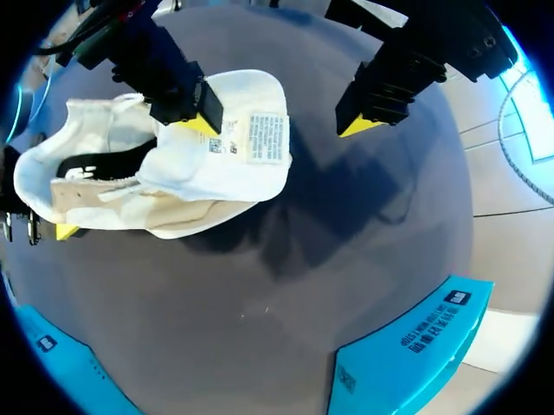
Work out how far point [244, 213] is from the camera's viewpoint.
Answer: 18.0 cm
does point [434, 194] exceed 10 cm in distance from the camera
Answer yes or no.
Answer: Yes
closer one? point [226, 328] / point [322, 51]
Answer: Point [226, 328]
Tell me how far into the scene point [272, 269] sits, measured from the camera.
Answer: 18.0 cm
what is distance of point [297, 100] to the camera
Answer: 20.5 cm
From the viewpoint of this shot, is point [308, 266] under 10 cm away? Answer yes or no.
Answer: No
